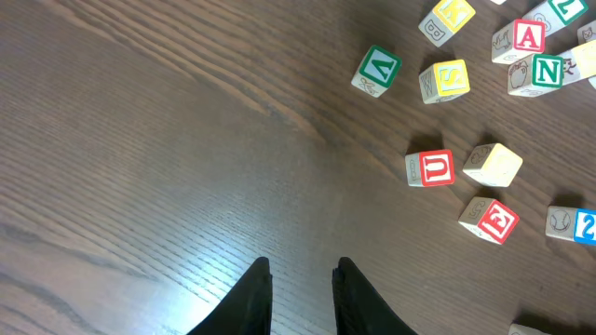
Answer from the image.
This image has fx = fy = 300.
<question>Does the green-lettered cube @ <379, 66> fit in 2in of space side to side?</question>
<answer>Yep.</answer>
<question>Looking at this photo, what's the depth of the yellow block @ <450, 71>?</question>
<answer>~10.5in.</answer>
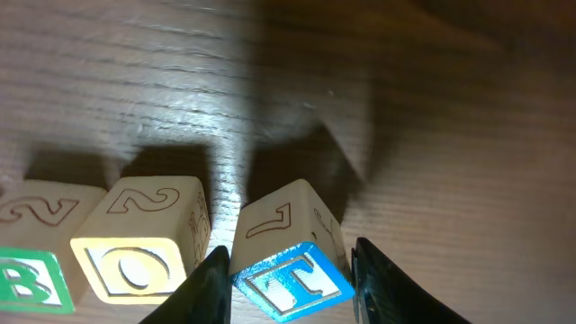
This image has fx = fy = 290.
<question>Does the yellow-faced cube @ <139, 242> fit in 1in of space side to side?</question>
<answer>Nope.</answer>
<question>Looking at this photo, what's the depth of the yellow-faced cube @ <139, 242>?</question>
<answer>~3.2in.</answer>
